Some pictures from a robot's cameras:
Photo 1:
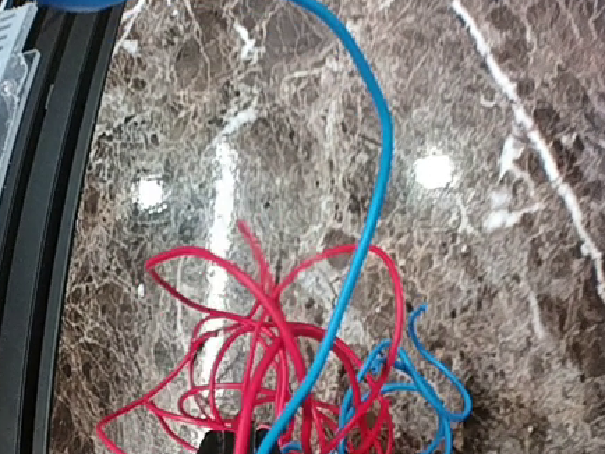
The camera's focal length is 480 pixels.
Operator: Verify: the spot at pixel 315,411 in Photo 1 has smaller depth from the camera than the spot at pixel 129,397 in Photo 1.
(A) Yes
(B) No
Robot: (A) Yes
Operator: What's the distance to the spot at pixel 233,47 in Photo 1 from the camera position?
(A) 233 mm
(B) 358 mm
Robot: (A) 233 mm
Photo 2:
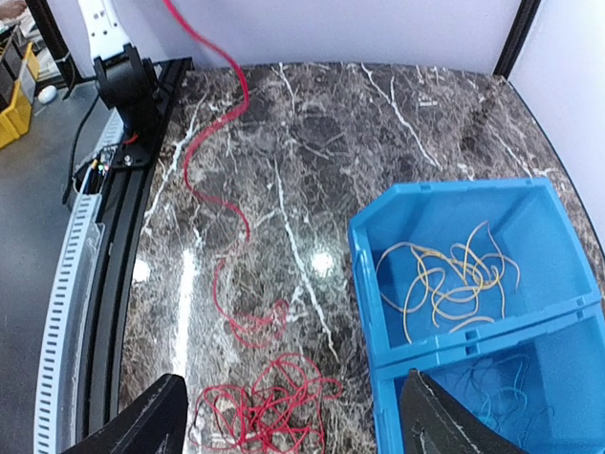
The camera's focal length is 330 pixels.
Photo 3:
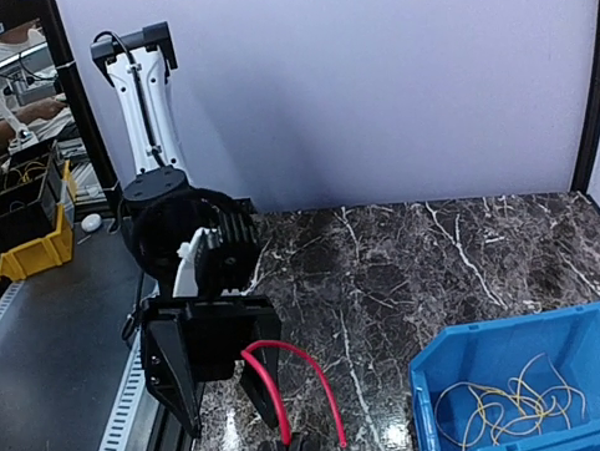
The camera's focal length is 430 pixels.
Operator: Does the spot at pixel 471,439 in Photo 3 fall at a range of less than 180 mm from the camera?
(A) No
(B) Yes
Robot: (A) No
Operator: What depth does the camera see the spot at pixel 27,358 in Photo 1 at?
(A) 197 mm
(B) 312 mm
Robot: (A) 197 mm
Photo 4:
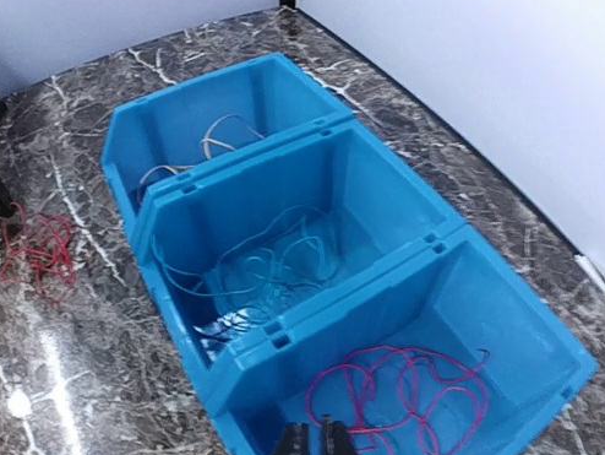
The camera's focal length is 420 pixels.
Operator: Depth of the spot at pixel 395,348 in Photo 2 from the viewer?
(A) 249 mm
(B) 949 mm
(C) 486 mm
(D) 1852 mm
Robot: (A) 249 mm
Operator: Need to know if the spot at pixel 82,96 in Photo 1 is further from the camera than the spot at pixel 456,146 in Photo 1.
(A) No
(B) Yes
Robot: (B) Yes
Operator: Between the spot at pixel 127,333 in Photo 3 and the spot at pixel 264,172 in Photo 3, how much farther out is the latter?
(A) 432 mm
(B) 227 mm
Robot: (B) 227 mm
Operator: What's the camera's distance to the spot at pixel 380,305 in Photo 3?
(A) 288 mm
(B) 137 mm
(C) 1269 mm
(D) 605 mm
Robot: (D) 605 mm
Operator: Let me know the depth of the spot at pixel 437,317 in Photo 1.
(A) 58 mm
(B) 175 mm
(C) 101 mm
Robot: (B) 175 mm
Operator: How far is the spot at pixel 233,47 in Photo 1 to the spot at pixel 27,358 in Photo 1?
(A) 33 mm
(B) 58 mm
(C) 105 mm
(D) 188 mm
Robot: (D) 188 mm
